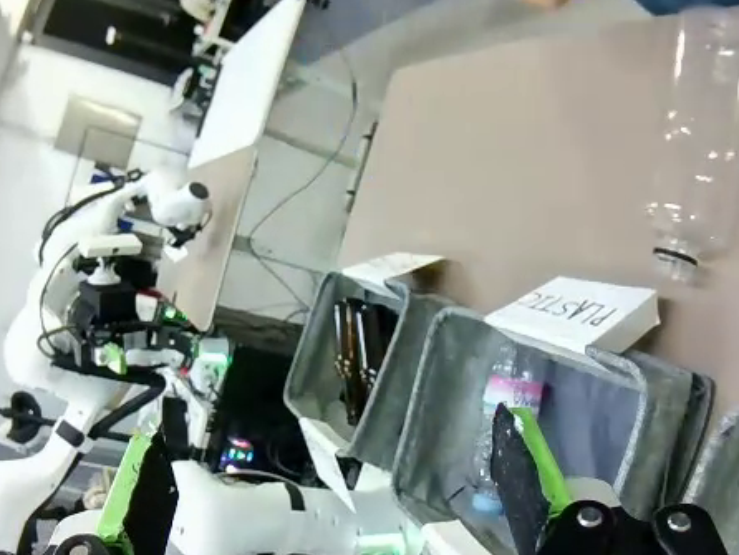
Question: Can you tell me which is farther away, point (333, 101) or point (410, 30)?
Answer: point (410, 30)

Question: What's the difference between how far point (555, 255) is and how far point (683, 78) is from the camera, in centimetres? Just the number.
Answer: 11.8

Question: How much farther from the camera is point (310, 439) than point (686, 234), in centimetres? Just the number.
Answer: 36.0

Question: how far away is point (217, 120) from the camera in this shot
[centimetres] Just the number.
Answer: 239.3

